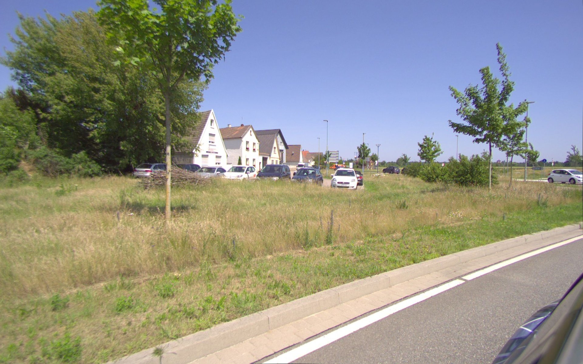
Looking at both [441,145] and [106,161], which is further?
[441,145]

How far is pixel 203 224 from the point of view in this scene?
590cm

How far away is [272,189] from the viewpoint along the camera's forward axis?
1384 cm

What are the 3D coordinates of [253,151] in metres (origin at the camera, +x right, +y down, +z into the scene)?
(-5.86, -4.53, 52.10)

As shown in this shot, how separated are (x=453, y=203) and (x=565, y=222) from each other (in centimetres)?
323

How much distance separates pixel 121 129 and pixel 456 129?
22.7 metres

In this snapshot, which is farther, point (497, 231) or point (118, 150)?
point (118, 150)

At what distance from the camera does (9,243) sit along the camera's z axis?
4.24 meters

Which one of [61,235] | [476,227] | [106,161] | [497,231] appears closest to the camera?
[61,235]

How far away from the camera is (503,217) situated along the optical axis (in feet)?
30.6

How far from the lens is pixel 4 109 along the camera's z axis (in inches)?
837

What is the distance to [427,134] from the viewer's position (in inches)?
1648

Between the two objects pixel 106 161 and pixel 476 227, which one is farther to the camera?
pixel 106 161

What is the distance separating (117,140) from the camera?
24834 millimetres

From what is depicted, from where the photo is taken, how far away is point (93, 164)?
21343 millimetres

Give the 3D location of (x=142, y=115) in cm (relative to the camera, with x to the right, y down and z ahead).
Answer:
(-1082, -454, 2256)

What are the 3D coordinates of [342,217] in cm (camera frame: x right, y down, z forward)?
(136, 94, 751)

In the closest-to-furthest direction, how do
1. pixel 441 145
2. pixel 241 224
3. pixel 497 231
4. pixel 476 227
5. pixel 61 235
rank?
pixel 61 235
pixel 241 224
pixel 497 231
pixel 476 227
pixel 441 145

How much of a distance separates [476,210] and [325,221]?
587 cm

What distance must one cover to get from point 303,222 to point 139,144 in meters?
21.8

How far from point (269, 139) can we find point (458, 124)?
4927cm

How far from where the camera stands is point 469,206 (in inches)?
414

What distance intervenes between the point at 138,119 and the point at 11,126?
27.2ft
